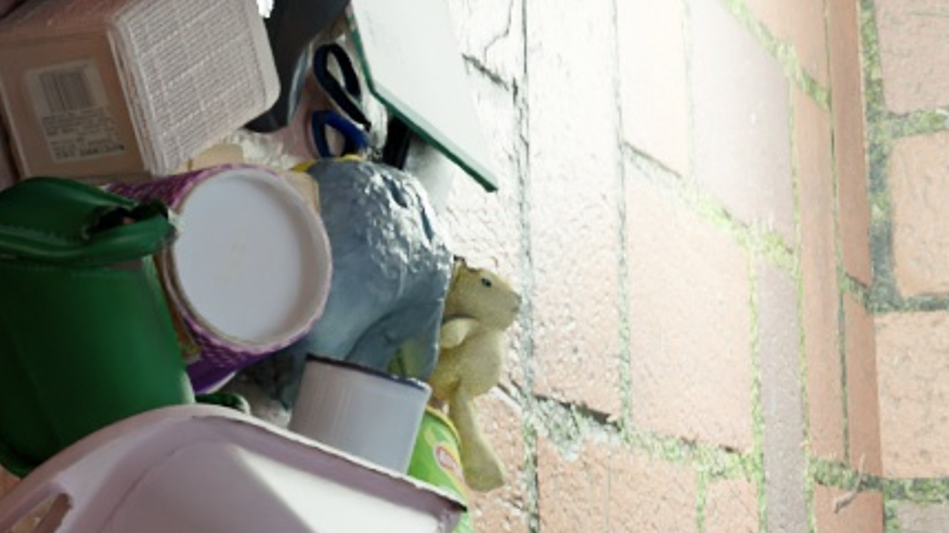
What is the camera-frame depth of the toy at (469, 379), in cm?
132.1
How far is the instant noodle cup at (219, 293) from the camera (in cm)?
91.3
